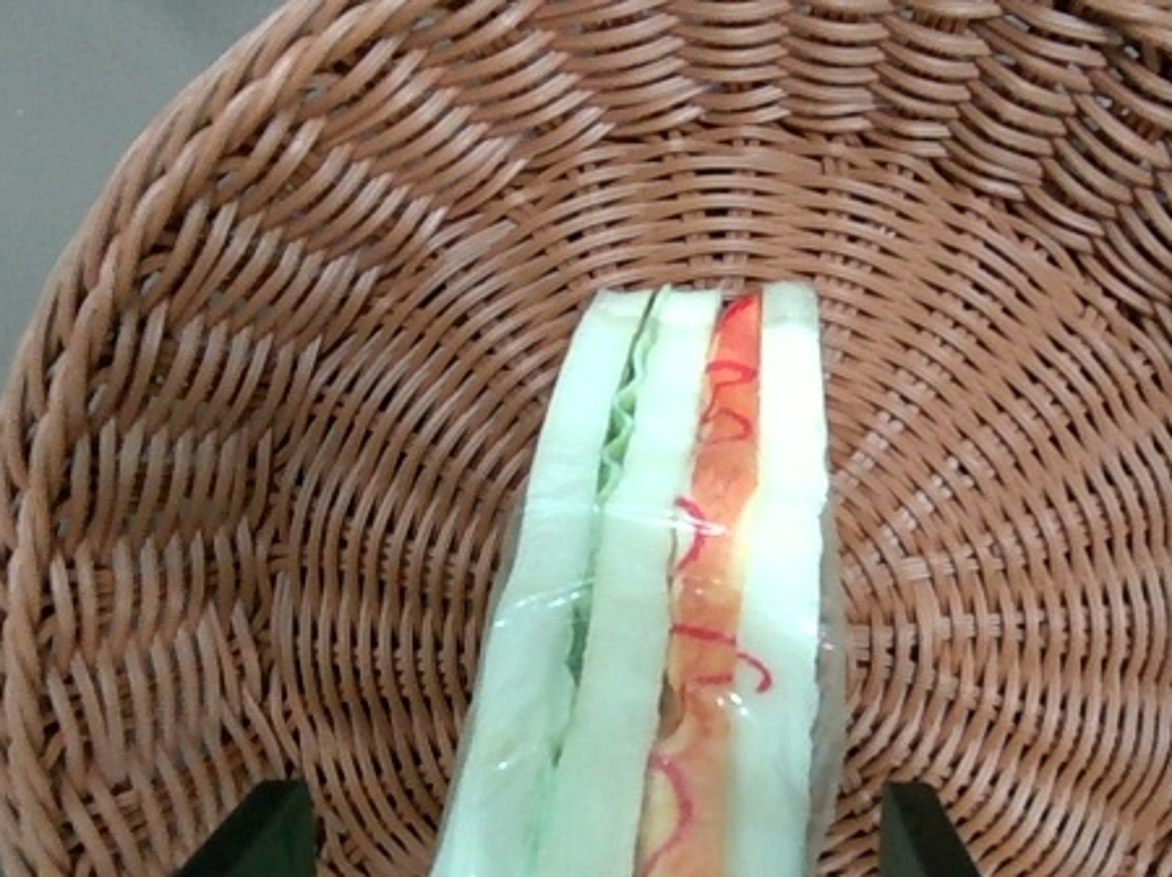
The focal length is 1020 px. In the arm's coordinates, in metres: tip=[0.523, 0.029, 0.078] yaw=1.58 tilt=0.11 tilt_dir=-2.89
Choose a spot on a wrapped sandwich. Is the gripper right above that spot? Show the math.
Wrapped sandwich: pixel (661, 700)
Spot straight below the gripper: (605, 802)
Gap right in the image ~ 0.010 m
Gap up in the image ~ 0.021 m
Image right, in the arm's axes = (cos(yaw), sin(yaw)) = (cos(1.58), sin(1.58)) = (-0.009, 1.000)
Image up, in the arm's axes = (-sin(yaw), cos(yaw)) = (-1.000, -0.009)
Move = gap right * image right + gap up * image up = 0.010 * (-0.009, 1.000) + 0.021 * (-1.000, -0.009) = (-0.021, 0.010) m
Goal = tip + move = (0.523, 0.029) + (-0.021, 0.010) = (0.502, 0.039) m
Length of the move = sqrt((-0.021)**2 + 0.010**2) = 0.023 m
Lined up (within 0.02 m)? 0.023 >= 0.02, so no
